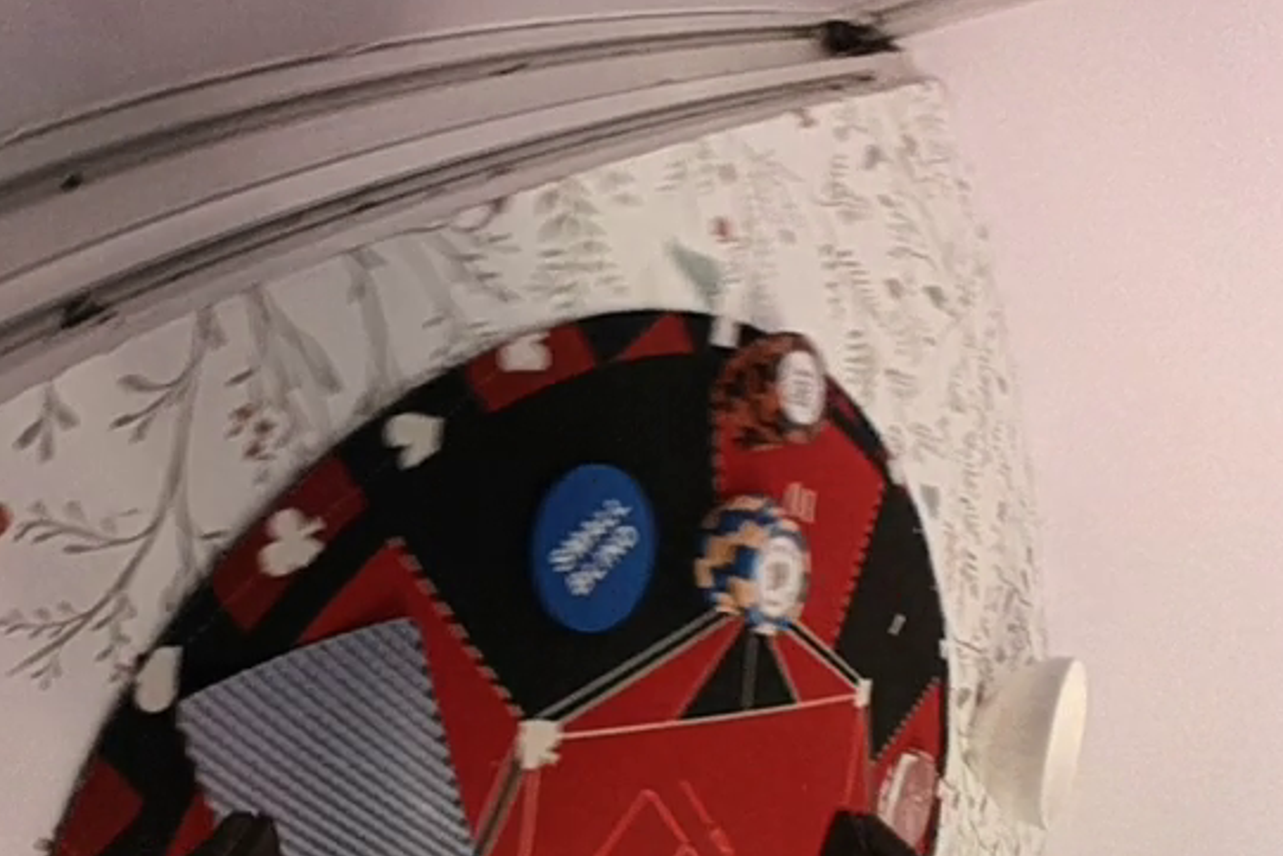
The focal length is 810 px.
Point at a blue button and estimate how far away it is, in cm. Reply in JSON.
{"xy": [594, 525], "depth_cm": 23.0}
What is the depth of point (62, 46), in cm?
12.7
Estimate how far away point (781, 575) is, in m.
0.27
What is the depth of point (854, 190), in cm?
36.6
